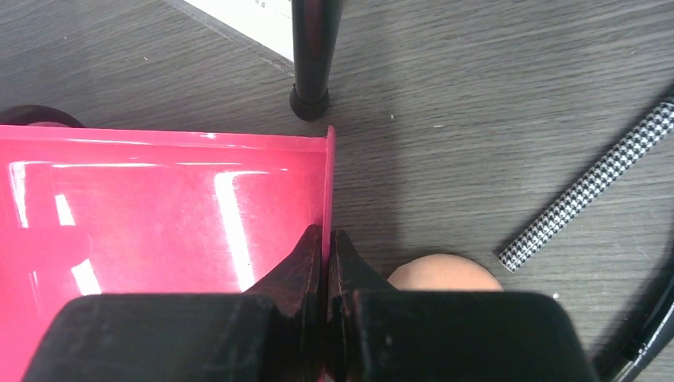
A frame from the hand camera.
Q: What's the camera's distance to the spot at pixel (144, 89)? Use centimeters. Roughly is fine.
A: Roughly 21 cm.
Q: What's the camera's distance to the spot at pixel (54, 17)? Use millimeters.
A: Roughly 225 mm.
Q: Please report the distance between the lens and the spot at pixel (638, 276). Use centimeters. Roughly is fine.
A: Roughly 14 cm.
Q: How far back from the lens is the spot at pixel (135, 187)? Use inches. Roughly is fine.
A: Roughly 6 in.
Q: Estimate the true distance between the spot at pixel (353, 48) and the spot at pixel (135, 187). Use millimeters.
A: Roughly 122 mm.
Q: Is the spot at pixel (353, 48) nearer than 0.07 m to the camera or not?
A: No.
